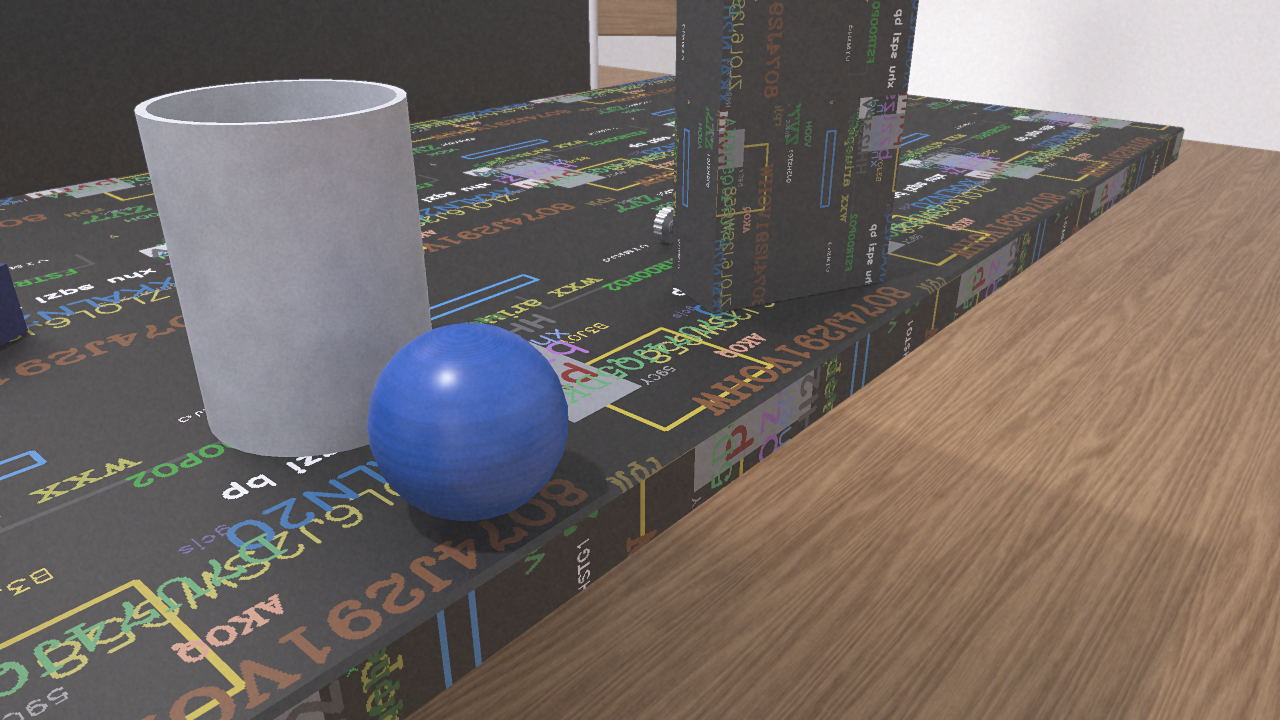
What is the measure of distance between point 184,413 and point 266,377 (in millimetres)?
62

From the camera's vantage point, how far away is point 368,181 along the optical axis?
0.276 metres

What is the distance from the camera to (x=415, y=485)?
0.792ft

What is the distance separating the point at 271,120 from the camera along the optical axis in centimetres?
32.4

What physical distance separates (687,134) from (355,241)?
0.171m

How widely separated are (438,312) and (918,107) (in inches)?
24.08

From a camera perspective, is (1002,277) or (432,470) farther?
(1002,277)

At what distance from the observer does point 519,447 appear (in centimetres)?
24.1

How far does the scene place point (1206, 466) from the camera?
5.439 feet

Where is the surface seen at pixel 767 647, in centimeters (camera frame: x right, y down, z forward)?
(17.5, 39.4, 124.5)

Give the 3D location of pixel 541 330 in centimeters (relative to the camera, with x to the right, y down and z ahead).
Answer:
(-4.2, -1.3, 39.1)

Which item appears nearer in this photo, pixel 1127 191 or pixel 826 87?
pixel 826 87

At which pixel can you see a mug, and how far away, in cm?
(290, 251), 26.9 cm

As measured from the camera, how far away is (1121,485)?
160.2 centimetres

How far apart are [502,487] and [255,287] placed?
10.1 centimetres

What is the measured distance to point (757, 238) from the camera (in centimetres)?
40.0

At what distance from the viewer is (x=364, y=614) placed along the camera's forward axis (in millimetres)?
231

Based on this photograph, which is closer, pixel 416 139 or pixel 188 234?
pixel 188 234
